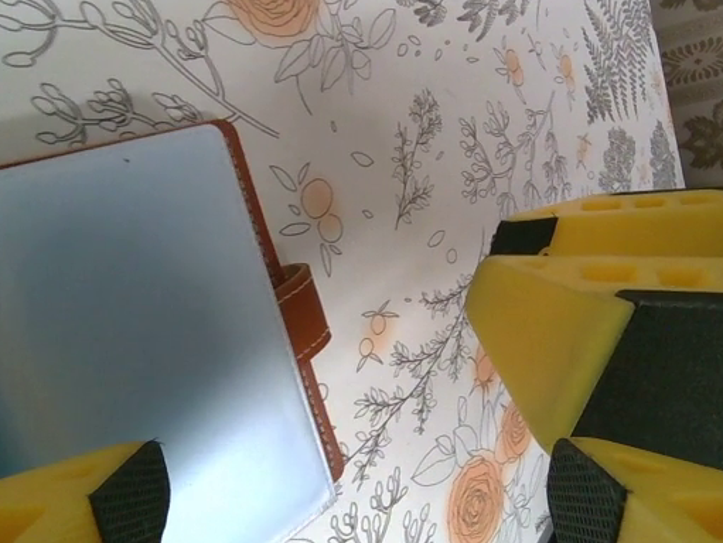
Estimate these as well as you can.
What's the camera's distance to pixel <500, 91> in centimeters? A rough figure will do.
24 cm
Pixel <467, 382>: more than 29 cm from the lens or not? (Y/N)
N
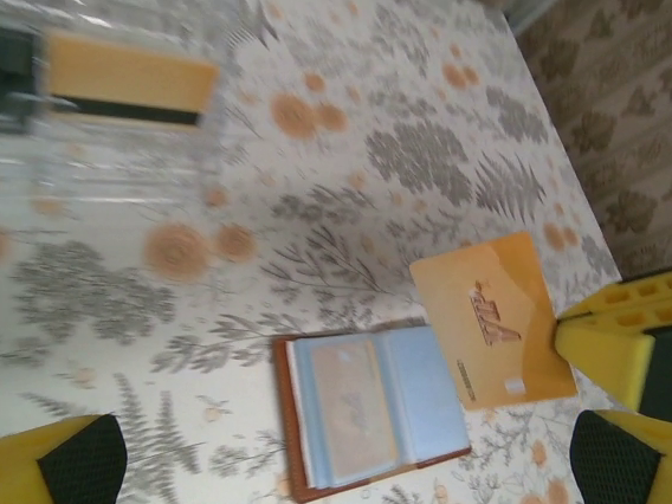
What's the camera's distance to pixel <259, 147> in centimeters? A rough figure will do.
37 cm
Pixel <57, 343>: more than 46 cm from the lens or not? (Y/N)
N
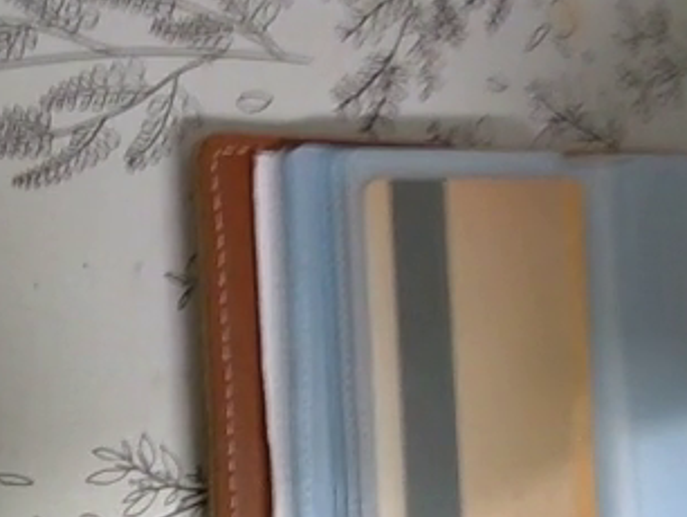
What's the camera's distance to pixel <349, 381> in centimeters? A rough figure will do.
15 cm
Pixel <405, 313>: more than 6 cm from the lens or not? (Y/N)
Y
